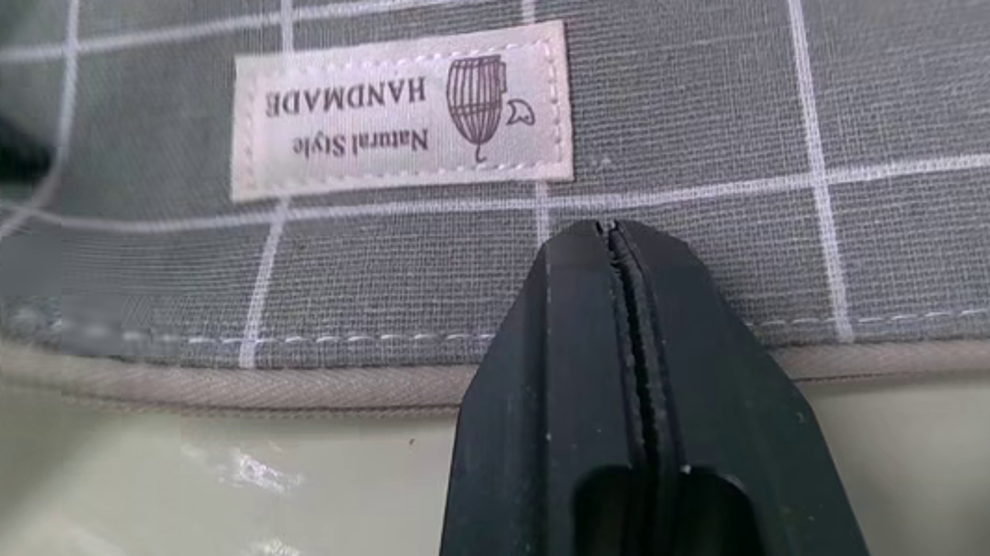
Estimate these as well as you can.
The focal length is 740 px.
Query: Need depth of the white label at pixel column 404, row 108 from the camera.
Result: About 10.9 cm from the camera.
